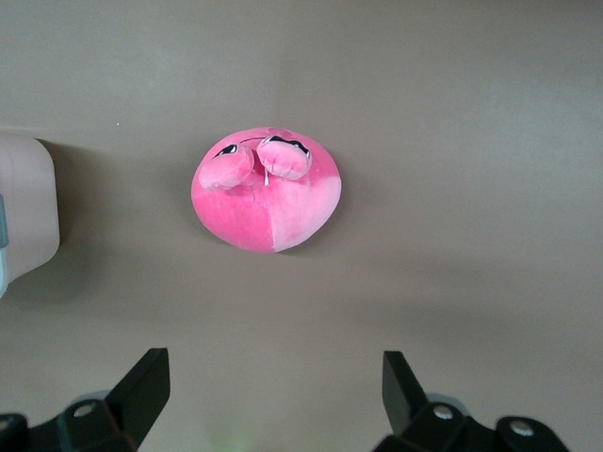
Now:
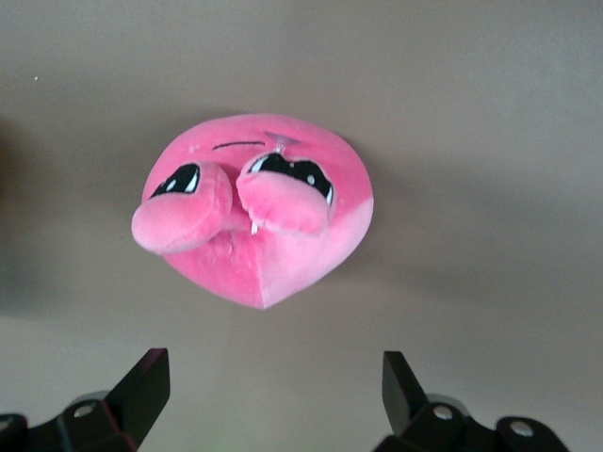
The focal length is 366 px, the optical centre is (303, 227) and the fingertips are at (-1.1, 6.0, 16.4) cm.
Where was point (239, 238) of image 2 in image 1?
[257, 190]
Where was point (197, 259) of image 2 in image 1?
[230, 211]
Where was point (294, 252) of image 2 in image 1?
[290, 200]
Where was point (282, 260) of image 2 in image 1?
[283, 204]
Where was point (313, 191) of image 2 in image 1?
[298, 149]
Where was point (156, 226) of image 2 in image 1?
[216, 169]
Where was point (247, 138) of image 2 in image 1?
[259, 136]
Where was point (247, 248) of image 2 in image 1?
[262, 195]
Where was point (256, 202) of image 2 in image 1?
[268, 155]
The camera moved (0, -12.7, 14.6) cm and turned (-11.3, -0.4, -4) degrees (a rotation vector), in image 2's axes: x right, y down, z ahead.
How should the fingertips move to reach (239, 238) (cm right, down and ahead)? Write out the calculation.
In image 1: (257, 190)
Lens distortion: small
Corrected for the turn = (257, 190) rotated by (11.3, 0.4, 4) degrees = (263, 111)
Parallax in y = 111 - 238 = -127 px
Pixels from centre = 111 - 227 = -116 px
Depth = (focal length × move down - pixels from centre × move ahead) / parallax = (366 × (-12.7) - (-116) × 14.6) / (-127) = (-4648.2 - (-1693.6)) / (-127) = -2954.6 / (-127) = 23.3 cm
Right of the camera = (x - centre x) × depth / focal length = (239 - 303) × 23.3 / 366 = -4.1 cm
Down from the camera = (y - centre y) × depth / focal length = (238 - 227) × 23.3 / 366 = 0.7 cm
From the fingertips = (right, down, depth) - fingertips = (-4.1, 0.7, 23.3) - (-1.1, 6.0, 16.4) = (-3.0, -5.3, 6.9) cm
Between the fingers? no
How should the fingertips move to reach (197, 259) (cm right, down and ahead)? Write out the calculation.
In image 1: (230, 211)
Lens distortion: small
Corrected for the turn = (230, 211) rotated by (11.3, 0.4, 4) degrees = (234, 132)
Parallax in y = 132 - 259 = -127 px
Pixels from centre = 132 - 227 = -95 px
Depth = (focal length × move down - pixels from centre × move ahead) / parallax = (366 × (-12.7) - (-95) × 14.6) / (-127) = (-4648.2 - (-1387)) / (-127) = -3261.2 / (-127) = 25.7 cm
Right of the camera = (x - centre x) × depth / focal length = (197 - 303) × 25.7 / 366 = -7.4 cm
Down from the camera = (y - centre y) × depth / focal length = (259 - 227) × 25.7 / 366 = 2.2 cm
From the fingertips = (right, down, depth) - fingertips = (-7.4, 2.2, 25.7) - (-1.1, 6.0, 16.4) = (-6.3, -3.8, 9.3) cm
Between the fingers? no
